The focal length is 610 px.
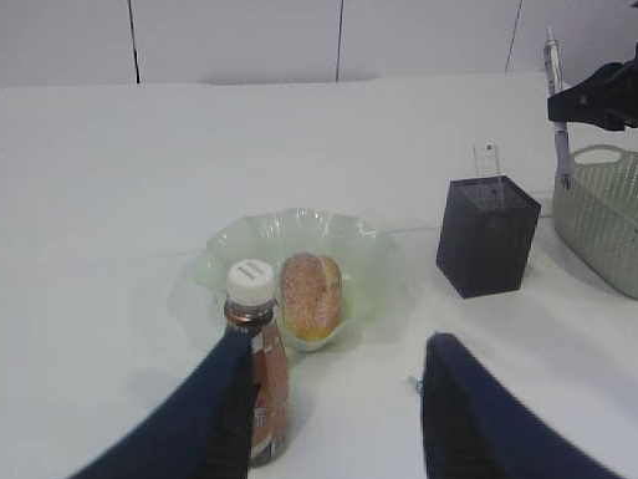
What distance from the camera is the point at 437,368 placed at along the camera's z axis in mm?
105

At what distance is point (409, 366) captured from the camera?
22.85 inches

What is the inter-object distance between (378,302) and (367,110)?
60.2cm

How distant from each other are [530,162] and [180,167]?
553 mm

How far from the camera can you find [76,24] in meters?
1.105

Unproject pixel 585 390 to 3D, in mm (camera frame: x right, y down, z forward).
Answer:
(243, 137, 565)

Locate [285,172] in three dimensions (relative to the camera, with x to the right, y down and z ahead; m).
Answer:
(-0.050, -0.101, 0.915)

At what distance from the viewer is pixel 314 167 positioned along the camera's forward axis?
93.1 cm

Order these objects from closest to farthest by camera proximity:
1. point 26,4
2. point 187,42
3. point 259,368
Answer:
point 259,368 < point 26,4 < point 187,42

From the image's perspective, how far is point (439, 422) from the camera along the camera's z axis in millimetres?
105

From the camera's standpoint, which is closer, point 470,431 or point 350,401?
point 470,431

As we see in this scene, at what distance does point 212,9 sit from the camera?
1.145m

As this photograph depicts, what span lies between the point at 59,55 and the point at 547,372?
100.0 cm

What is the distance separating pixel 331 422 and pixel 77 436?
204mm

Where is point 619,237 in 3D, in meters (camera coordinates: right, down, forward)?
(0.326, -0.003, 0.664)

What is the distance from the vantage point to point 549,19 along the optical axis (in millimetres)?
1337

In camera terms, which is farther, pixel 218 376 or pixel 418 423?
pixel 418 423

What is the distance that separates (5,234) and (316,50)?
731mm

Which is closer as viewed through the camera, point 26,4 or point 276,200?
point 276,200

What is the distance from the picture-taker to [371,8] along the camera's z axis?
122.1 centimetres

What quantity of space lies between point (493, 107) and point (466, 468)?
1187 mm

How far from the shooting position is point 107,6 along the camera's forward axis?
109.9 centimetres

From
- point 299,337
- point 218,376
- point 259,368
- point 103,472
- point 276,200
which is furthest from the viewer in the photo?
point 276,200
